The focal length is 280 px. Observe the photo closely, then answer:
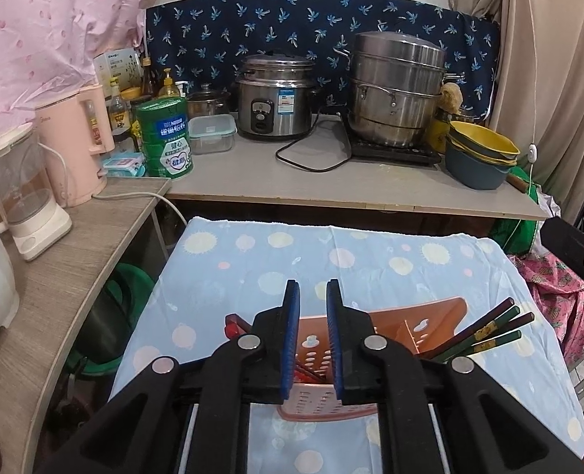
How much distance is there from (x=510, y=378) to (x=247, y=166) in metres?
0.727

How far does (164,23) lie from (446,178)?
119.3 centimetres

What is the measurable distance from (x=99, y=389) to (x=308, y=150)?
2.785 feet

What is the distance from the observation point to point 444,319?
0.264m

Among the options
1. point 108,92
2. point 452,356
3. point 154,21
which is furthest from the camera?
point 154,21

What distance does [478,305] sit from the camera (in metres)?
0.407

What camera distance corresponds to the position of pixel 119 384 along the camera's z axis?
0.284 metres

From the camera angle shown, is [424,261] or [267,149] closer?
[424,261]

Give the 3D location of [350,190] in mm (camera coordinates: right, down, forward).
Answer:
(134, -107, 636)

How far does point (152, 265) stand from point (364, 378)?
764 millimetres

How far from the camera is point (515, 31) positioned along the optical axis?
0.583 m

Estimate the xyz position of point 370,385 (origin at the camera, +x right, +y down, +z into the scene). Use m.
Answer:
(0.020, 0.040, 0.066)

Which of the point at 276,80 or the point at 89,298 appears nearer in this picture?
the point at 89,298

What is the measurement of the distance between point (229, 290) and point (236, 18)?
0.970 meters

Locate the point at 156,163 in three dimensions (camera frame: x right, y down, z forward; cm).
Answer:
(-32.9, -17.0, 61.0)

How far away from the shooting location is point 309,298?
0.420 meters

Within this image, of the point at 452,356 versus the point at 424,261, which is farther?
the point at 424,261

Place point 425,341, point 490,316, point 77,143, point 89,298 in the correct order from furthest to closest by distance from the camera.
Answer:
point 77,143 → point 89,298 → point 425,341 → point 490,316

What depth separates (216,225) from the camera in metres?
0.544

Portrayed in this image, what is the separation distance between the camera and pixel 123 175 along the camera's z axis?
0.611m

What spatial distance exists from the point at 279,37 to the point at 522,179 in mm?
1000

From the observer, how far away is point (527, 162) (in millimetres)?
948

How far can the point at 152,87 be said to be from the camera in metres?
0.842
